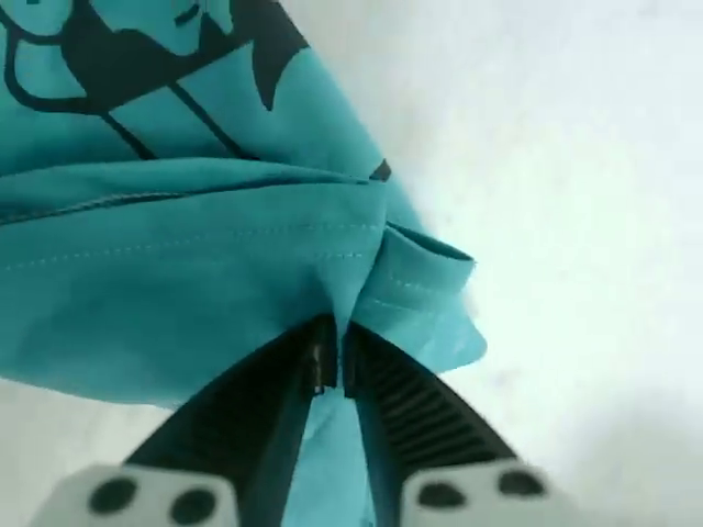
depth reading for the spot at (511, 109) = 0.15 m
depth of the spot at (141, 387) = 0.15 m
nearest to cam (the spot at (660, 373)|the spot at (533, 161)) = The spot at (533, 161)
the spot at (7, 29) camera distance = 0.13 m
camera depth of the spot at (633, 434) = 0.19 m
